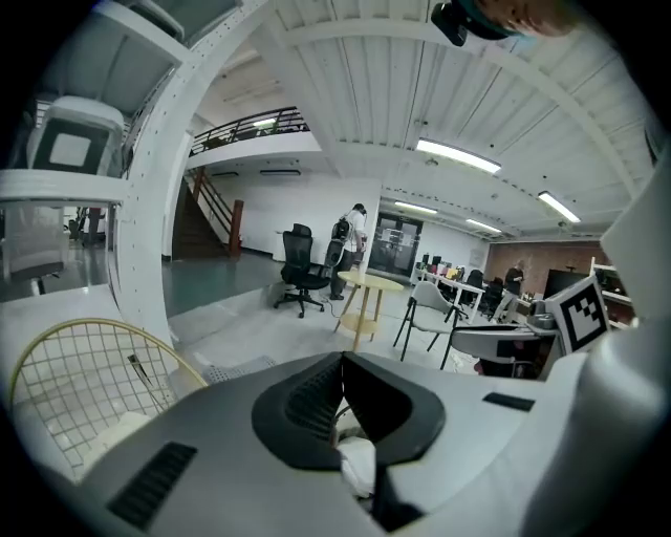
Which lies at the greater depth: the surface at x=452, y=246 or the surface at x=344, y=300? surface at x=452, y=246
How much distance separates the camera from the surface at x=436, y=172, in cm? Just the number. 271
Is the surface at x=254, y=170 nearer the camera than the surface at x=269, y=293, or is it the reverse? surface at x=269, y=293
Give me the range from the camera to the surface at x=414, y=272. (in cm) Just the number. 487
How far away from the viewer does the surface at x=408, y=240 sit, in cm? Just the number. 477
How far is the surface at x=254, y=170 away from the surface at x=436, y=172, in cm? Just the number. 497
